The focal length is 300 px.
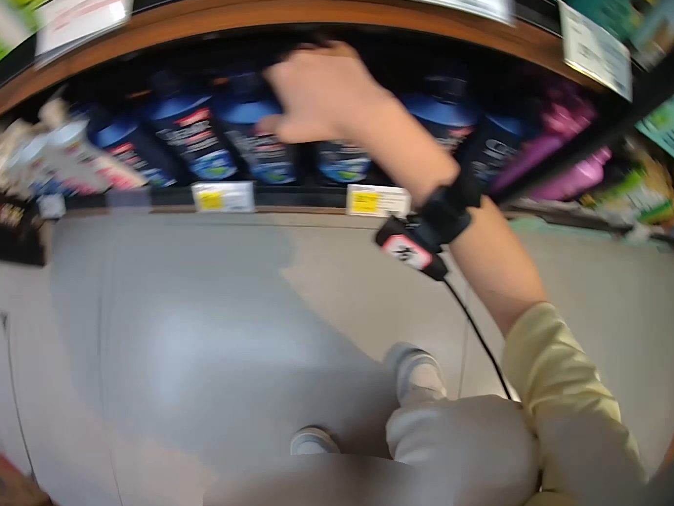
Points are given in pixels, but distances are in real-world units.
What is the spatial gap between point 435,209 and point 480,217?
3.4 centimetres

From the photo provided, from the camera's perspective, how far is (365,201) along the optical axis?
44.7cm

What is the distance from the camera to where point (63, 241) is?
0.510 m

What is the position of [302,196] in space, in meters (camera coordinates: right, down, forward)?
(-0.058, -0.097, 0.508)

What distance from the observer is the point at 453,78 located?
0.238 metres

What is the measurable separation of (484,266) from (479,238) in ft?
0.073

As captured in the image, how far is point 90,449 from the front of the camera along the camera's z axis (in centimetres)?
44.5

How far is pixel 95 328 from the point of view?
0.507 meters

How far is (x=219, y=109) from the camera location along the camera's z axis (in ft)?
0.923

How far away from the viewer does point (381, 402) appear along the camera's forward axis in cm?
51.2

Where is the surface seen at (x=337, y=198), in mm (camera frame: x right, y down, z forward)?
(2, -92, 506)

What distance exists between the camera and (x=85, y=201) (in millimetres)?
467

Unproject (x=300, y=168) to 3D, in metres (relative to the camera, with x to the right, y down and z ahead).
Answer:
(-0.054, -0.130, 0.444)

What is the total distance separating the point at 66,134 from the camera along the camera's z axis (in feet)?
0.830

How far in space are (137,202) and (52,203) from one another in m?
0.253
